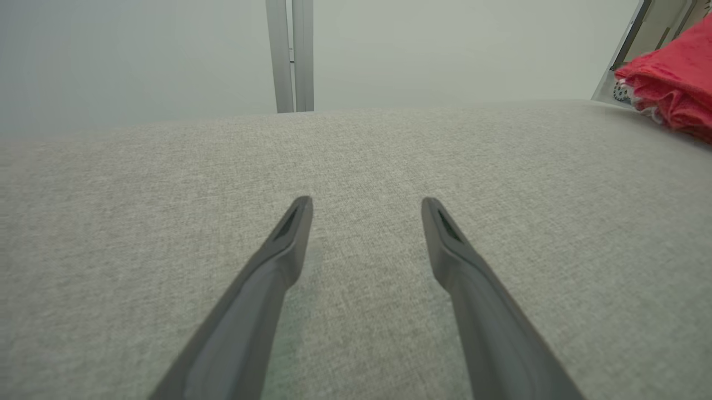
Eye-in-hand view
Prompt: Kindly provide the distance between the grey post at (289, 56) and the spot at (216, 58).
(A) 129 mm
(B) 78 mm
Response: A

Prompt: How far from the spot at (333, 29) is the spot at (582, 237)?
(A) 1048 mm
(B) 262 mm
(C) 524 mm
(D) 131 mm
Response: C

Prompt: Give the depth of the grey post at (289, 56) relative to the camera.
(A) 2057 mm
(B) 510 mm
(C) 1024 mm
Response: B

